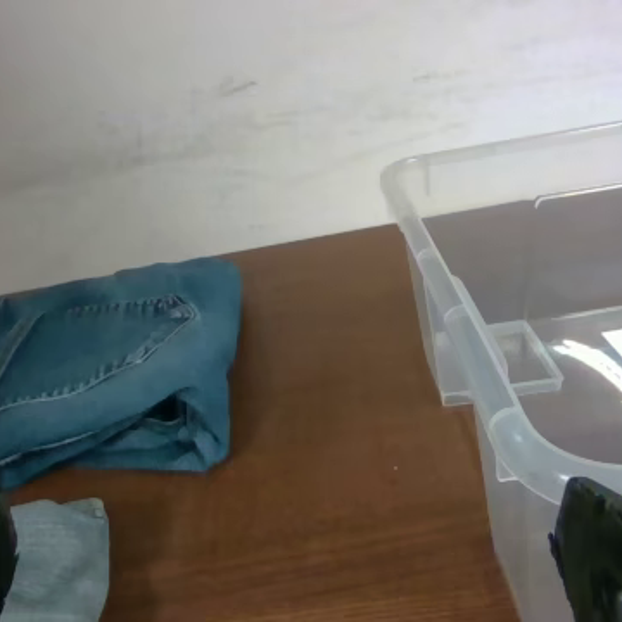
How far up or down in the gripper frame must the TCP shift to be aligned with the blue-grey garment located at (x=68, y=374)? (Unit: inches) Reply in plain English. The TCP, moving up or down in the gripper's own frame to center on the blue-grey garment located at (x=68, y=374), needs to go 5.8 inches down.
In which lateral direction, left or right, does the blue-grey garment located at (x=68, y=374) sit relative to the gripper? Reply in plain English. To bring the tool in line with the blue-grey garment located at (x=68, y=374), nudge it left.
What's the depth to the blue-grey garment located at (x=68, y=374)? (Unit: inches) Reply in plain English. The blue-grey garment located at (x=68, y=374) lies at roughly 16.0 inches from the camera.
